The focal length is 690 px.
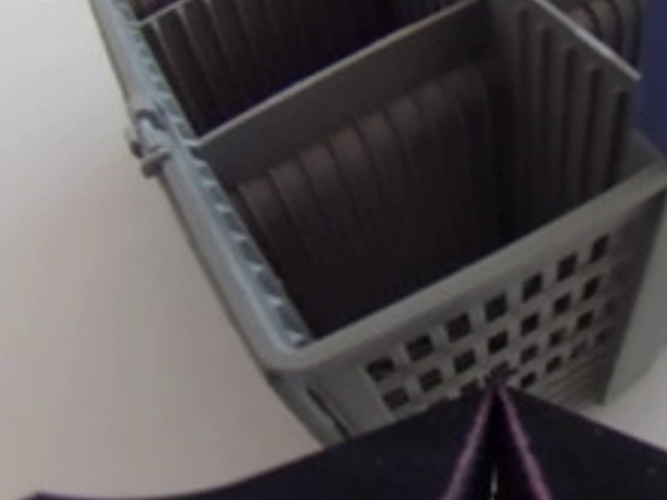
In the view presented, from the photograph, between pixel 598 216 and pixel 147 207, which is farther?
pixel 147 207

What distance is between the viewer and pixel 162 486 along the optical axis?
0.214m

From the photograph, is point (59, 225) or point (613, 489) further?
point (59, 225)

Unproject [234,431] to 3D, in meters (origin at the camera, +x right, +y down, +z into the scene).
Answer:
(-0.034, 0.059, 0.219)

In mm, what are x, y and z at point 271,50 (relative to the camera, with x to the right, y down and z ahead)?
(-21, -62, 210)

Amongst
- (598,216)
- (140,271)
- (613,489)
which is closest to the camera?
(613,489)

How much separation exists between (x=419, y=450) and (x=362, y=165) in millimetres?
109

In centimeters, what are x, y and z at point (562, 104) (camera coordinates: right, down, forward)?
(5.3, -3.4, 15.2)

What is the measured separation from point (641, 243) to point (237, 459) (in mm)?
143

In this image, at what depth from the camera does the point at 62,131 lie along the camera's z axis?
323 millimetres

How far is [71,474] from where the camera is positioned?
0.736ft

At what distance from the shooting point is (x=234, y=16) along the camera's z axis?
20.1 cm

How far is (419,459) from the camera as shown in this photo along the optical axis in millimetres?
72

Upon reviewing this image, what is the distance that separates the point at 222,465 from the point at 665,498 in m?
0.180

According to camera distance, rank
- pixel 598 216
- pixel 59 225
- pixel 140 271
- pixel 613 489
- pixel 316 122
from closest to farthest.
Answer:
pixel 613 489 → pixel 598 216 → pixel 316 122 → pixel 140 271 → pixel 59 225

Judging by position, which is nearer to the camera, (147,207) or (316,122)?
(316,122)

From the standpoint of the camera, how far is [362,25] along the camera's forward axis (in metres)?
0.213

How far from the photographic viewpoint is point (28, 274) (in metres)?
0.278

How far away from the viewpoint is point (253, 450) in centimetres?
21.4

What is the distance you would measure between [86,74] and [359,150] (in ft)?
0.760

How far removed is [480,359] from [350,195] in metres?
0.063

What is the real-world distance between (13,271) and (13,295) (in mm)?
13

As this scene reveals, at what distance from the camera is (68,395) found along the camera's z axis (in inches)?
9.50
